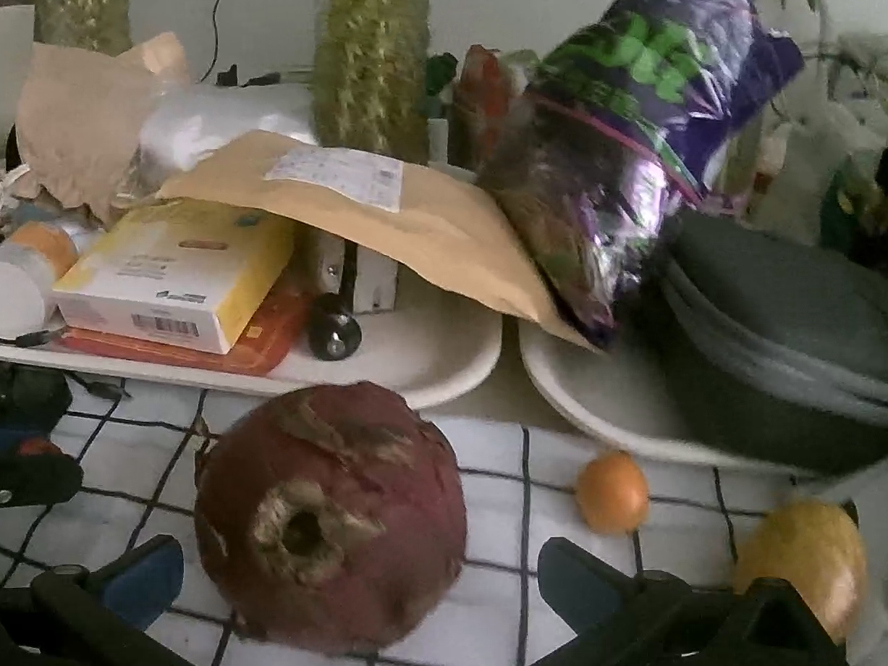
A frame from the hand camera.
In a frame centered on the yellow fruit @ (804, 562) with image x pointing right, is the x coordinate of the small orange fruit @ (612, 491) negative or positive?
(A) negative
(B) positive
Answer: (A)
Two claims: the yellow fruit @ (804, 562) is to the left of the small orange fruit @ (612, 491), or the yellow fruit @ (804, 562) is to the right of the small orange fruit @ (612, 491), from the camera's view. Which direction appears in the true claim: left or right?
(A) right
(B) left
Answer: (A)
